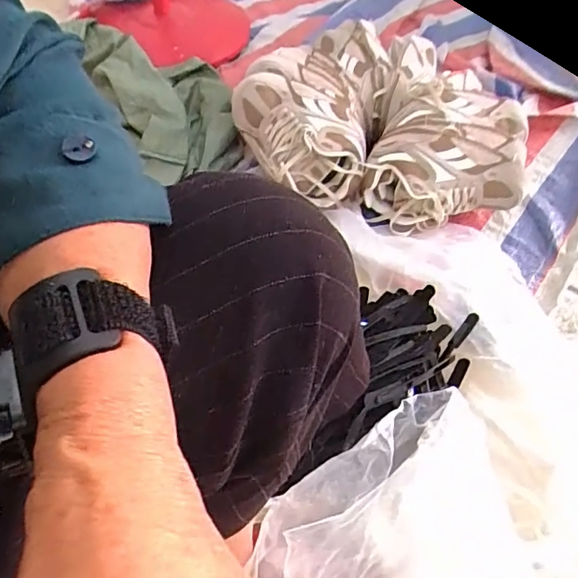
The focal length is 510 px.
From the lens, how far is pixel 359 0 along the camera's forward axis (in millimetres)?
1176

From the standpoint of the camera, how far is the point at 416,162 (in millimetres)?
743

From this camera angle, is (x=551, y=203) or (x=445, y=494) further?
(x=551, y=203)

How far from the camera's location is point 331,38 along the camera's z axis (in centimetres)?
88.9

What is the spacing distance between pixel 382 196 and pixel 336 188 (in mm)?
75

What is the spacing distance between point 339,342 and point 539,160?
0.869m

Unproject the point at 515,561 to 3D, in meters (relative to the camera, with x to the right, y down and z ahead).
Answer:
(0.212, 0.256, 0.477)

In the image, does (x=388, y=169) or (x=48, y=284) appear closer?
(x=48, y=284)

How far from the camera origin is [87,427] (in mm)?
128

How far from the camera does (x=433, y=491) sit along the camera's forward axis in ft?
1.581

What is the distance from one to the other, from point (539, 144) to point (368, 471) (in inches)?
30.63

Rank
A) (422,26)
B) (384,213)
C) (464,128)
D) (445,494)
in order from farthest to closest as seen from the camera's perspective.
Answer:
(422,26)
(384,213)
(464,128)
(445,494)

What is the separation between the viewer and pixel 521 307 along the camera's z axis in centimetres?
71.2

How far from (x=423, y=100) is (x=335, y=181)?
6.93 inches

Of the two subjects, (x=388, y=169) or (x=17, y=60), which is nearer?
(x=17, y=60)

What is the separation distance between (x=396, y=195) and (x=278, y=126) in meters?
0.212

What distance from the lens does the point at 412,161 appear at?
0.744 meters

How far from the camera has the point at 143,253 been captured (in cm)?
20.2

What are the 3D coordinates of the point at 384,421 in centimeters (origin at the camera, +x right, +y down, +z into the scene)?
(9.4, 13.0, 49.8)

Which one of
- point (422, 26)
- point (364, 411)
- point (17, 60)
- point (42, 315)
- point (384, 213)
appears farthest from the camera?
point (422, 26)

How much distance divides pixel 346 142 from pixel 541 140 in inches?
17.70

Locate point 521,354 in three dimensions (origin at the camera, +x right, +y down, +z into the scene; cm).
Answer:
(30.7, 8.7, 67.1)

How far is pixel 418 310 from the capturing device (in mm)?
695
